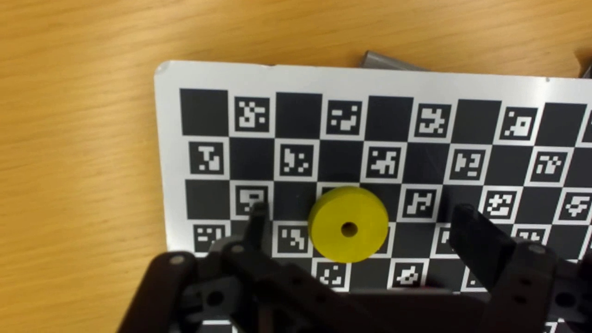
Query: Before I do anything, I need to know how wide the round yellow block at x=348, y=218 is.
Result: About 3.6 centimetres
Query: Give the 3D distance separating the round yellow block at x=348, y=218 and the checkered board at x=278, y=133.
Result: About 4.9 centimetres
